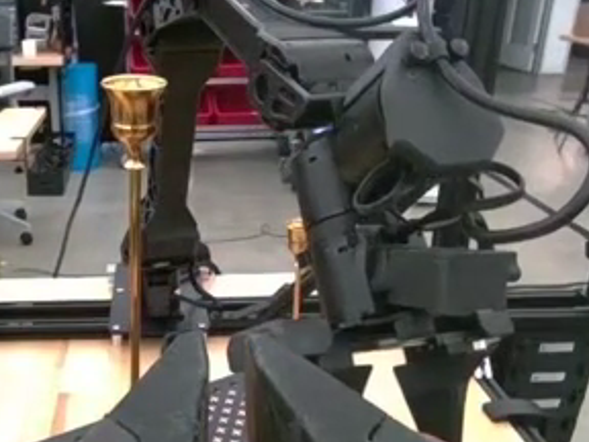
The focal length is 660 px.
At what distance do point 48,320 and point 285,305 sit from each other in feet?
1.015

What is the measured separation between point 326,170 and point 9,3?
12.596ft

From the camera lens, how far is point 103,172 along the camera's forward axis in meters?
4.269

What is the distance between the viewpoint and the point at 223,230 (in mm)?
3651

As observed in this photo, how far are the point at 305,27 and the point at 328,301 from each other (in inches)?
8.07

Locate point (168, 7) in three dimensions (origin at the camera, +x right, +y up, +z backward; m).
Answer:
(-0.115, 0.194, -0.602)

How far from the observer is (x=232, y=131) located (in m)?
4.839

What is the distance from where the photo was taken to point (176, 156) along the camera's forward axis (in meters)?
0.711

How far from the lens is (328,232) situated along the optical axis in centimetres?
39.8

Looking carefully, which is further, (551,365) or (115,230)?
(115,230)

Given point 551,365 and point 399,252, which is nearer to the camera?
point 399,252

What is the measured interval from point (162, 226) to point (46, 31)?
3.488 m

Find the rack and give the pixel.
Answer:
[131,187]

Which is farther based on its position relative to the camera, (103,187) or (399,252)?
(103,187)

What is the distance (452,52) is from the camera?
0.367 m

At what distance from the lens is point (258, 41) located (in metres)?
0.457

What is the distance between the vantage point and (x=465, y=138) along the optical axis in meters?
0.354

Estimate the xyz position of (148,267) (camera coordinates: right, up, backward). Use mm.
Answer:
(-175, -55, -772)
